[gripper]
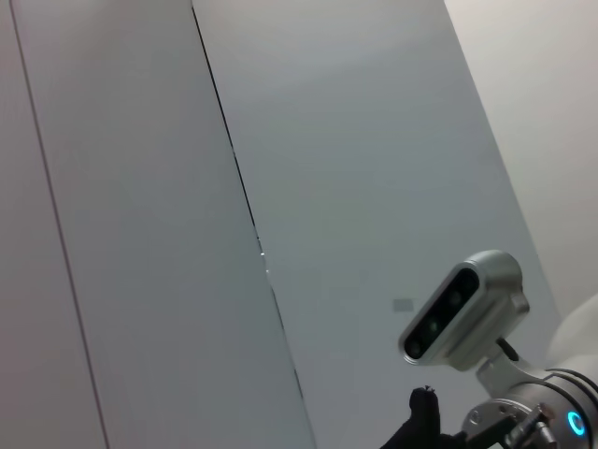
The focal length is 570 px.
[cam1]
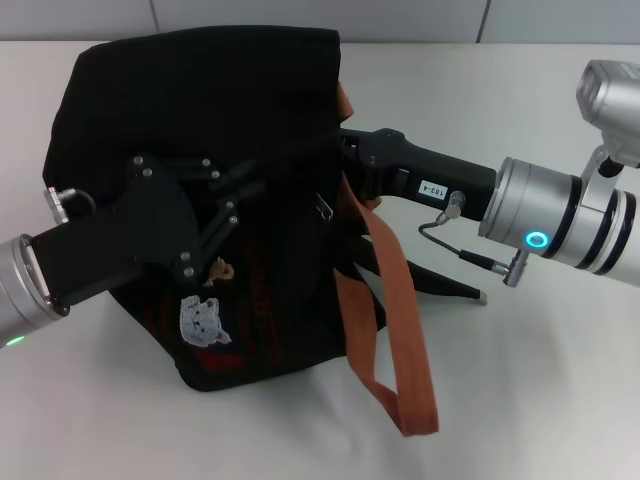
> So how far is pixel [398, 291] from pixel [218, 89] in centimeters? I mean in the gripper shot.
49.0 cm.
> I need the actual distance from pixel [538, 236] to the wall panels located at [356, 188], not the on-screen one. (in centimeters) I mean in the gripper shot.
74.2 cm.
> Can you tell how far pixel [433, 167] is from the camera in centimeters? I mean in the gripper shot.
89.5 cm.
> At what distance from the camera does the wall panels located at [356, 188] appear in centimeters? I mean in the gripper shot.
93.4 cm.
